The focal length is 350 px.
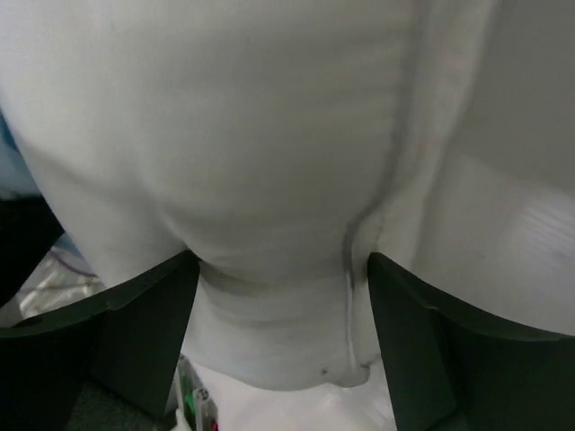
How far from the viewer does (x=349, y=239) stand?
0.500 feet

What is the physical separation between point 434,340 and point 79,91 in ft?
0.456

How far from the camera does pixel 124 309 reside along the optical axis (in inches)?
3.37

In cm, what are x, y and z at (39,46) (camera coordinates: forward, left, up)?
(11.8, 8.7, 5.6)

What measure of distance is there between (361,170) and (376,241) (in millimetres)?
39

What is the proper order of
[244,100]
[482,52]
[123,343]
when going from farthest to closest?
[482,52] > [244,100] > [123,343]

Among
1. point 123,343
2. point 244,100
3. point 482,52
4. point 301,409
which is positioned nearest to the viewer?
point 123,343

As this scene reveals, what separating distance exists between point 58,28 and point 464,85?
0.167 meters

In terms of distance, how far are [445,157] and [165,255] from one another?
0.509 ft

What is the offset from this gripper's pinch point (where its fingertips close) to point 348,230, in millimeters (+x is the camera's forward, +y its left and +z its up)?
(1, -28, 12)

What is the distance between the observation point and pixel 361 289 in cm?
16.6

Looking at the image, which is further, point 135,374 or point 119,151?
point 119,151

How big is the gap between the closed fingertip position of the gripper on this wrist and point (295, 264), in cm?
0.8

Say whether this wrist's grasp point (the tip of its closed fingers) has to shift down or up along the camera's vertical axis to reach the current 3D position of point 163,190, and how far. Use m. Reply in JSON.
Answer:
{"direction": "up", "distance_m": 0.028}

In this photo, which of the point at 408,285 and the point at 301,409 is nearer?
the point at 408,285

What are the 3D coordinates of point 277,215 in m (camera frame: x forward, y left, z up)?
(0.140, 0.007, -0.001)

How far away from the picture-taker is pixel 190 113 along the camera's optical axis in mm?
121

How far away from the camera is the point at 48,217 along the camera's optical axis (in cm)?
21.4

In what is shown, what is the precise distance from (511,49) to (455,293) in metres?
0.135

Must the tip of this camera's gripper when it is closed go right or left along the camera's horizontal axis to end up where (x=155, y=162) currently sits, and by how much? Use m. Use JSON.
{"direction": "left", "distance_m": 0.046}

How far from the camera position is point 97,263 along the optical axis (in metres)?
0.164

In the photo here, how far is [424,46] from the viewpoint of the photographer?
5.01 inches

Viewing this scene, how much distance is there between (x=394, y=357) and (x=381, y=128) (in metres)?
0.081

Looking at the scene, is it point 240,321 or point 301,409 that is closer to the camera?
point 240,321

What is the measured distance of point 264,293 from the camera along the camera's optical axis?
6.30 inches

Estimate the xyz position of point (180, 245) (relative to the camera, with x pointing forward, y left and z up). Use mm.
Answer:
(150, 49, -14)

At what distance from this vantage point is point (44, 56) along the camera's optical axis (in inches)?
4.73
